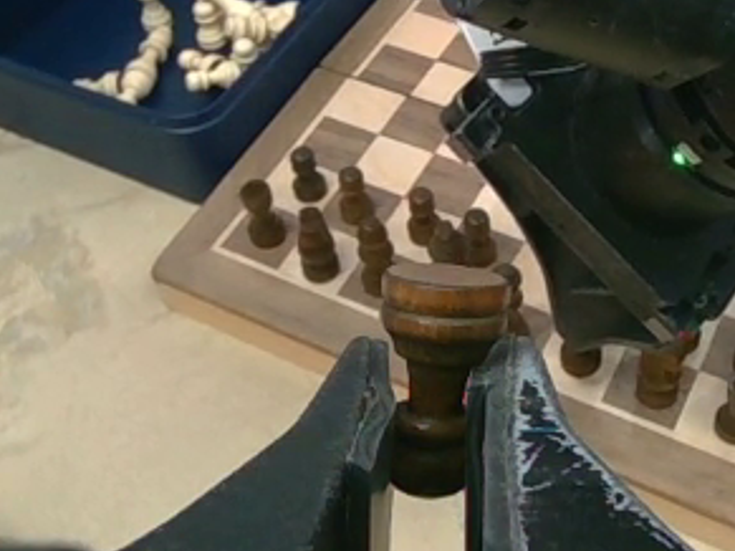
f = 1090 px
Comparing the spot at x=334, y=337 with the spot at x=579, y=223, the nearer to the camera is the spot at x=579, y=223.
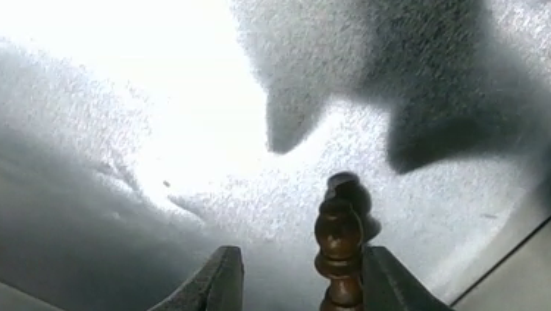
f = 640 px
Comparing the spot at x=432, y=162 with the spot at x=88, y=201, the nearer to the camera is the spot at x=432, y=162.
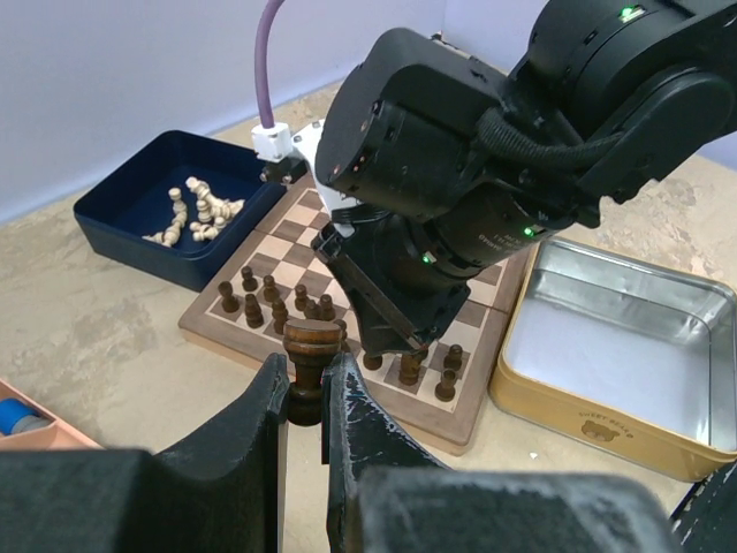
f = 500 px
Comparing the spot at x=501, y=341 with the spot at x=419, y=197, the nearer to the camera is the spot at x=419, y=197.
